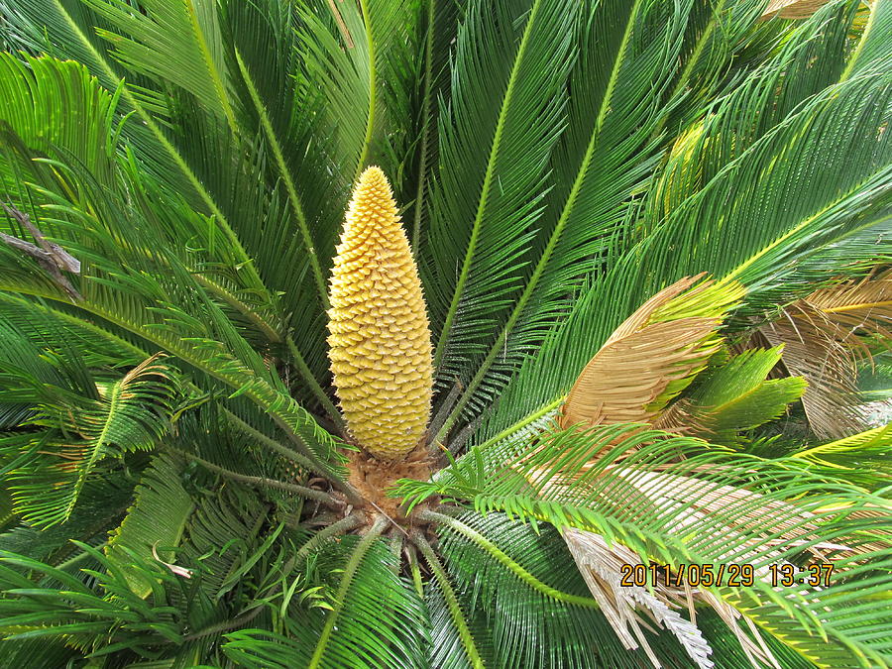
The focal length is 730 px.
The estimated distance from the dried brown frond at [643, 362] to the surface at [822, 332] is 0.55 m.
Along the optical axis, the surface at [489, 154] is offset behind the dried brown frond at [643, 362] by 0.38 m.
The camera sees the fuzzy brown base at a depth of 1.21 m.
